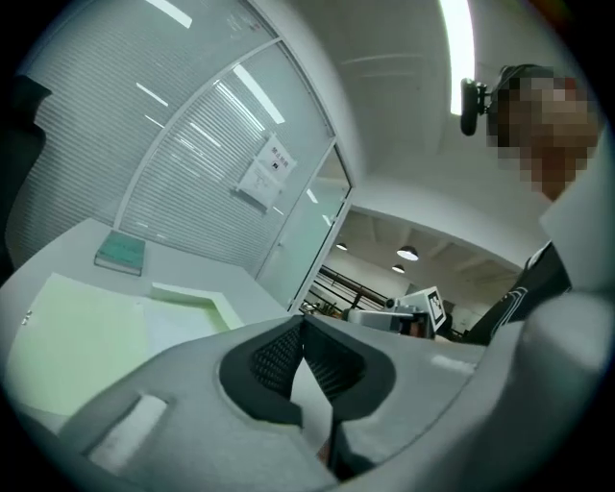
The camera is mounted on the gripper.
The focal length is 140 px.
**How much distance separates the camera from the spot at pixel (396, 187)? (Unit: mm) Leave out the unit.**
2039

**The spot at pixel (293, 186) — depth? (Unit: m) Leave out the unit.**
1.249

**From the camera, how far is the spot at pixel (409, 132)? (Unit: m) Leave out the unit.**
1.676

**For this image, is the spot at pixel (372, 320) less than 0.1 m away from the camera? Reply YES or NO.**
NO

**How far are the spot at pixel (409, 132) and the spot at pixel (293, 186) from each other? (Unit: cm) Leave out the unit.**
223.7

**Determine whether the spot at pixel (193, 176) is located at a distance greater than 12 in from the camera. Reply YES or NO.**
YES

